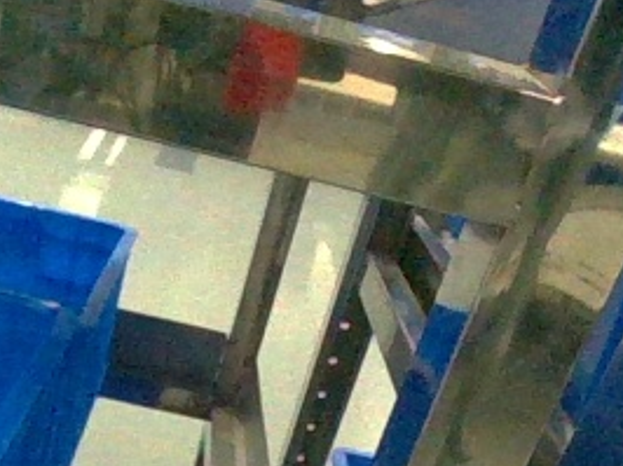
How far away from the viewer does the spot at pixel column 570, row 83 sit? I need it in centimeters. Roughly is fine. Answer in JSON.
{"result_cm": 24}
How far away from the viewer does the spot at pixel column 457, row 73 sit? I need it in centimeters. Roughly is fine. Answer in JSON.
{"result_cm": 24}
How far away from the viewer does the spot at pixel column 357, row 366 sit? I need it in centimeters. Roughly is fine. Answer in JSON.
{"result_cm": 103}
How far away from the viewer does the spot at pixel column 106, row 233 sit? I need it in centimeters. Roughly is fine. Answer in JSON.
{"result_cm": 104}
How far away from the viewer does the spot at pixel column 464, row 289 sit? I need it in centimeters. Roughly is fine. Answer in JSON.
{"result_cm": 28}
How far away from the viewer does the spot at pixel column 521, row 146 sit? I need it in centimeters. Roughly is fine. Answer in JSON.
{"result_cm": 25}
